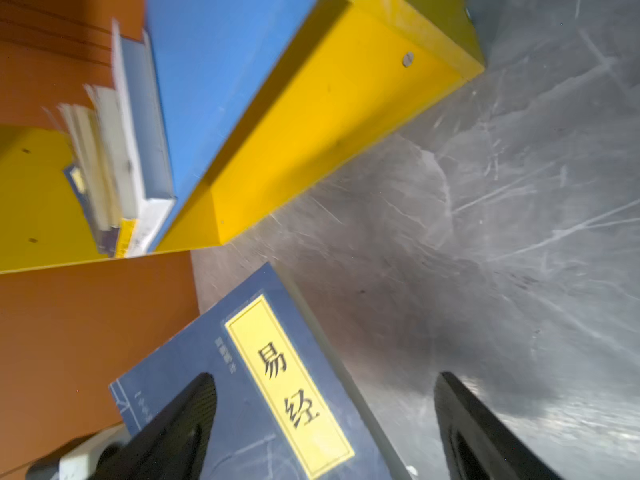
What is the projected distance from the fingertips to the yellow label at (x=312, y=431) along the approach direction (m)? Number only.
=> 0.020
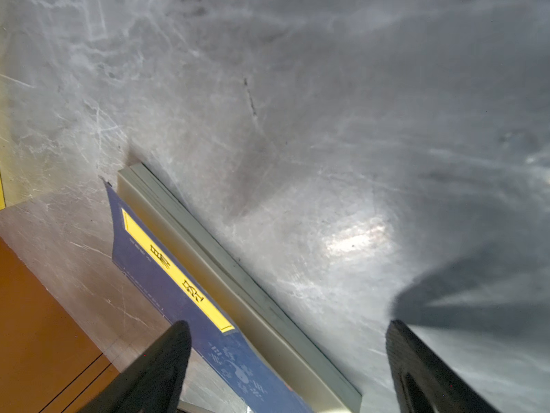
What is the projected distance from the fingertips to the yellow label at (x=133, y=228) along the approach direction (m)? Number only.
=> 0.061
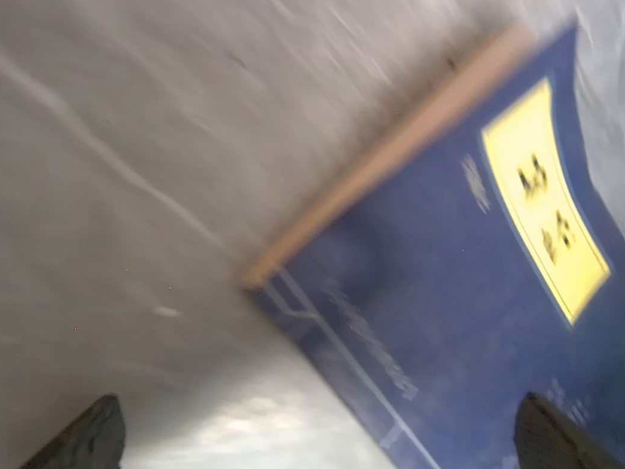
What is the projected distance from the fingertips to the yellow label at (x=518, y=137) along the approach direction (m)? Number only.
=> 0.078
